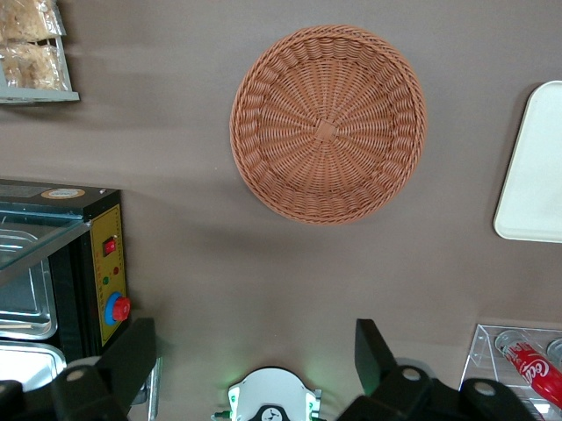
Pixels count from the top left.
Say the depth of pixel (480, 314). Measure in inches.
26.2 inches
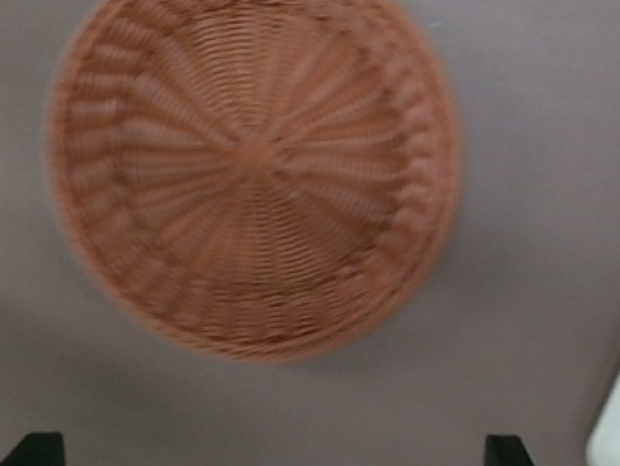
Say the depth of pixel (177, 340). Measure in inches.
21.0 inches
